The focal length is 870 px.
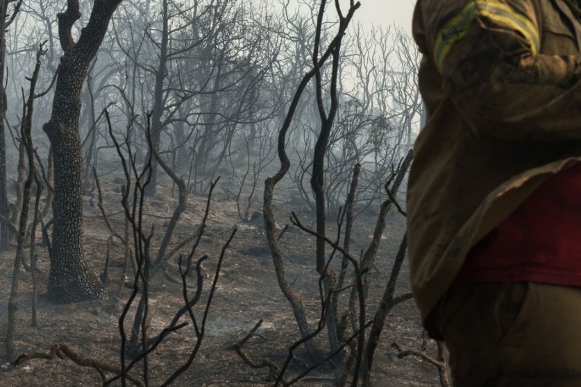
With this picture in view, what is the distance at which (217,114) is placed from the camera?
15.4 meters

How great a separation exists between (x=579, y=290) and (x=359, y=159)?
13324mm

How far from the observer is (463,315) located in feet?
5.20

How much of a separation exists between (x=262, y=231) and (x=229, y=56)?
561cm

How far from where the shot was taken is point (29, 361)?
5.72 meters

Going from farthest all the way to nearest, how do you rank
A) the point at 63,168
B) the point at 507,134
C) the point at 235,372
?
the point at 63,168
the point at 235,372
the point at 507,134

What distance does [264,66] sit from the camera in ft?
57.9

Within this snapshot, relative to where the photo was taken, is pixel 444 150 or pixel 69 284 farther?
pixel 69 284

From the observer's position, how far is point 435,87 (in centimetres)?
172

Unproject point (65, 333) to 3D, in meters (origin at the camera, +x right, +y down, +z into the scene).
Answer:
(-1.75, 1.09, 6.98)

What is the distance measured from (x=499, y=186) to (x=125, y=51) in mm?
16349

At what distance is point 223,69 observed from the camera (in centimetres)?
1866

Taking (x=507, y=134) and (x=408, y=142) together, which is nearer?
(x=507, y=134)

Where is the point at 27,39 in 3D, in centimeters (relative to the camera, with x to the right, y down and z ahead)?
(-1838, -1088, 6196)

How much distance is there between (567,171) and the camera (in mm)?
1584

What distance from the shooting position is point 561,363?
4.84 ft

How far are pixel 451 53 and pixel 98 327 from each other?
625 centimetres

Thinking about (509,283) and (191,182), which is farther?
(191,182)

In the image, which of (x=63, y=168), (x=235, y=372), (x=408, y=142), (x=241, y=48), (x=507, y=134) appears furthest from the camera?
(x=408, y=142)

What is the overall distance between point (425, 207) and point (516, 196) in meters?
0.21

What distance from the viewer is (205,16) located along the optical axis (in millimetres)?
19488

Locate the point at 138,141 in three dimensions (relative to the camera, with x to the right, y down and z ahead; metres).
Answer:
(-3.92, -1.38, 22.83)

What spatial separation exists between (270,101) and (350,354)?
27.6m
